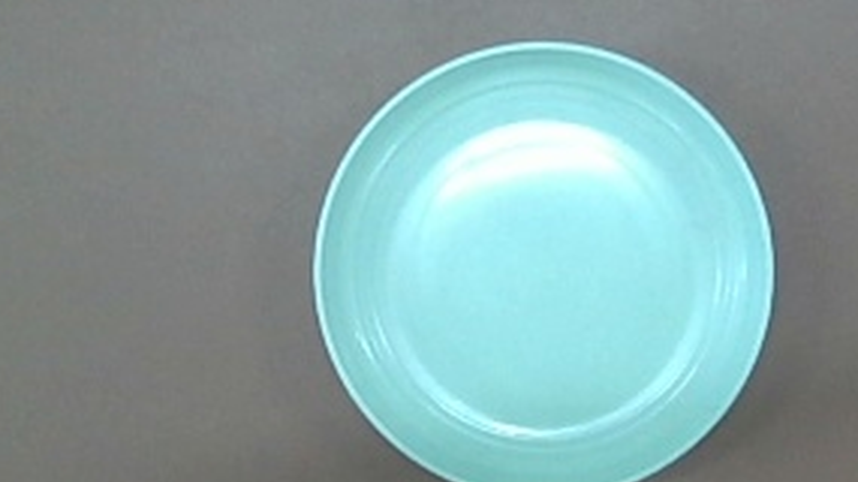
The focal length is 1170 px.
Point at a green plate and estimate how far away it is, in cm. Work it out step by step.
Pixel: (546, 266)
Opposite edges: (317, 271), (772, 271)
Apparent size = 772 − 317 = 455 px
Physical size ≈ 19.5 cm
Distance from the camera = focal length × physical size ÷ apparent size = 1170 × 19.5 ÷ 455 = 50.1 cm
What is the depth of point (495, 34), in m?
0.510
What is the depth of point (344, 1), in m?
0.507
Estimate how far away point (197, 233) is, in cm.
51.9
